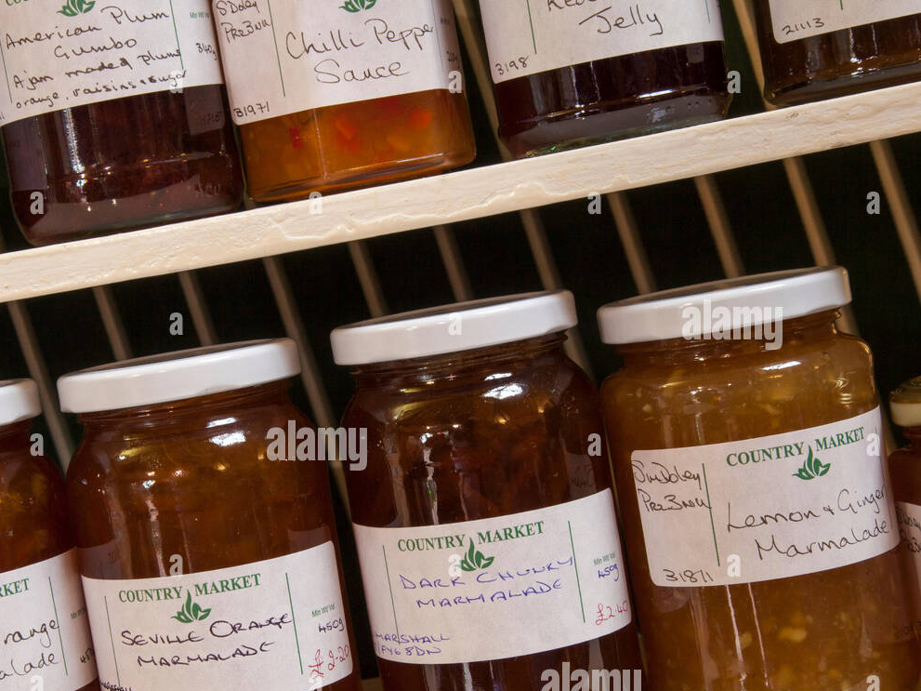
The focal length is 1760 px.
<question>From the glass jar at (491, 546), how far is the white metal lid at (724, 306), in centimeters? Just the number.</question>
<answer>8.3</answer>
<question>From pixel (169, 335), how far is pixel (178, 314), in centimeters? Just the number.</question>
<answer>0.7</answer>
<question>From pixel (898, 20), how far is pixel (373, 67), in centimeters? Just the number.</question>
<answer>12.8</answer>
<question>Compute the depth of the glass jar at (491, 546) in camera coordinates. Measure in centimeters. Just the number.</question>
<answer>43.9</answer>
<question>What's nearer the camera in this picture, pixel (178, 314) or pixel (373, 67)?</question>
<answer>pixel (373, 67)</answer>
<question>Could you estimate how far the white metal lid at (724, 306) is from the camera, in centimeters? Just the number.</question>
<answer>43.6</answer>
